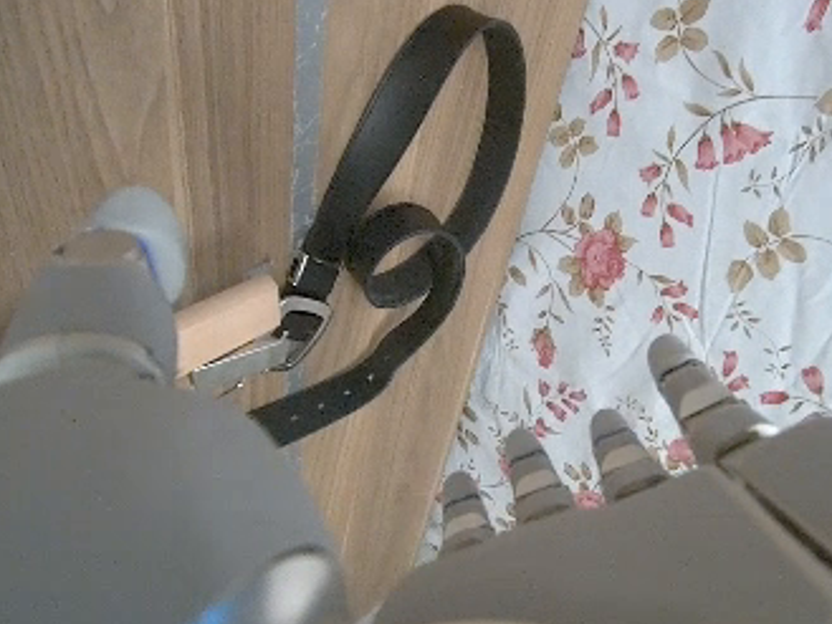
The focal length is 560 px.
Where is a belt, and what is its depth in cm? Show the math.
Location: (357, 233)
Edge pixels: (326, 191), (460, 276)
Size in the image = sqrt((460 - 326)^2 + (276 - 191)^2) = 159 px
Physical size: about 11.7 cm
Depth = focal length * physical size / size in the image = 560 * 11.7 / 159 = 41.2 cm
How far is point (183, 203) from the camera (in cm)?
31.4
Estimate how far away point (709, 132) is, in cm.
45.5
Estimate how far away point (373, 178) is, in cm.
38.8
